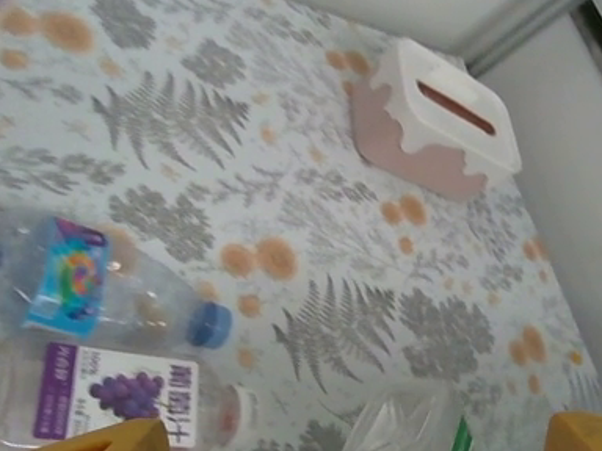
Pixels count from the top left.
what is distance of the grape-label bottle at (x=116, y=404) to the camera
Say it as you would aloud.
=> Thirty-six centimetres.
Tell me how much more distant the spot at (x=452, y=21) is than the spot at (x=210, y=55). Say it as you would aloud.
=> Thirty-five centimetres.
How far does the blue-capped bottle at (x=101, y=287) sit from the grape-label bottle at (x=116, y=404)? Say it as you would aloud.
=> Seven centimetres.
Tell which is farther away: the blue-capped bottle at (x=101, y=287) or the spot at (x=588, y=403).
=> The spot at (x=588, y=403).
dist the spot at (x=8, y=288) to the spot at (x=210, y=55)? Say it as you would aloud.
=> Thirty-three centimetres.
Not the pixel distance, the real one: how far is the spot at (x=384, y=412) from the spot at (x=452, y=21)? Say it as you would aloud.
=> Eighty centimetres.
